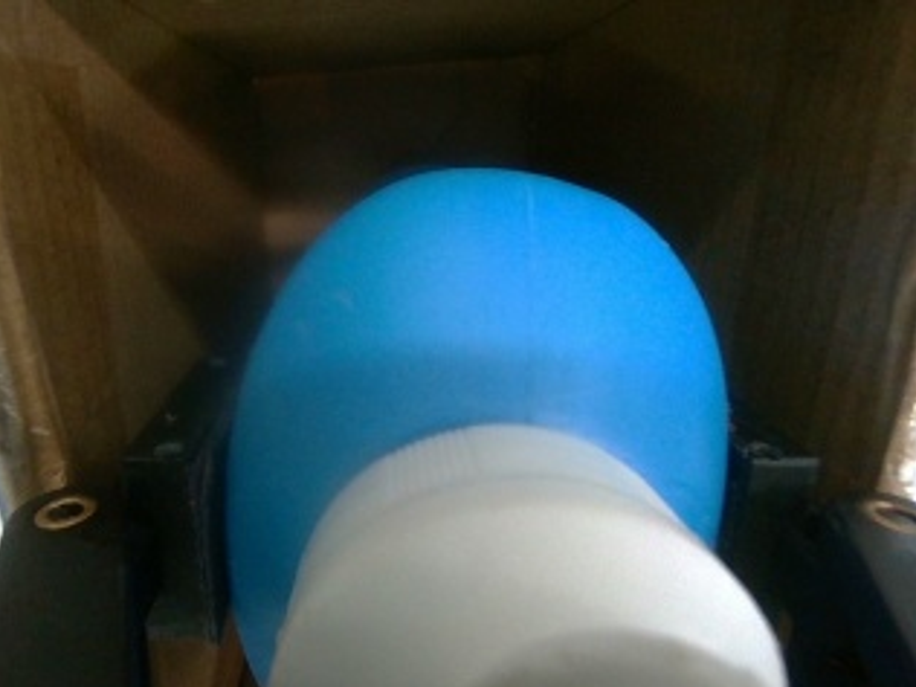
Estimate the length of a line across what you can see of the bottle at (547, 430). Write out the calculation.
Physical size: about 5.9 cm
Endpoints: (235, 434), (725, 429)
Size in pixels = sqrt((725 - 235)^2 + (434 - 429)^2) = 490 px
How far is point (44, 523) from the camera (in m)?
0.066
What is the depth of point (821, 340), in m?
0.066
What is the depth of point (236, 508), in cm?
7.7
